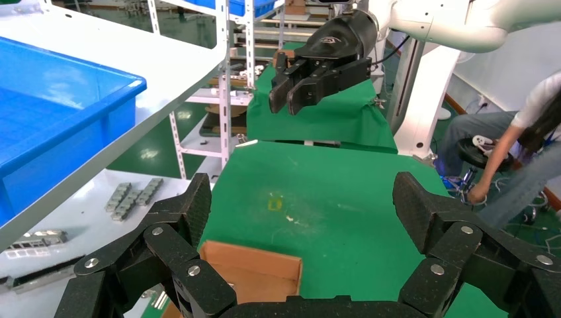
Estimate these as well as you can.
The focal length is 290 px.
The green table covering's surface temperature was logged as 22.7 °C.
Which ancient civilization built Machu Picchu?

The Inca civilization built Machu Picchu in the 15th century.

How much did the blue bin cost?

I can't tell the blue bin's price from the photo.

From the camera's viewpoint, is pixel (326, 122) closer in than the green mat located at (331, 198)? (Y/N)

N

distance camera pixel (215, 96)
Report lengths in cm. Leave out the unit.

154.0

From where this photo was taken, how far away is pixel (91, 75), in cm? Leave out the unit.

38.4

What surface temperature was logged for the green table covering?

22.7 °C

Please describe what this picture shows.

A black gripper is held over a green-covered table with an open cardboard box, with a white robot arm ahead, shelves holding a blue bin on the left, and a seated person on the right.

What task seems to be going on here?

Possibly a robot pick-and-place task

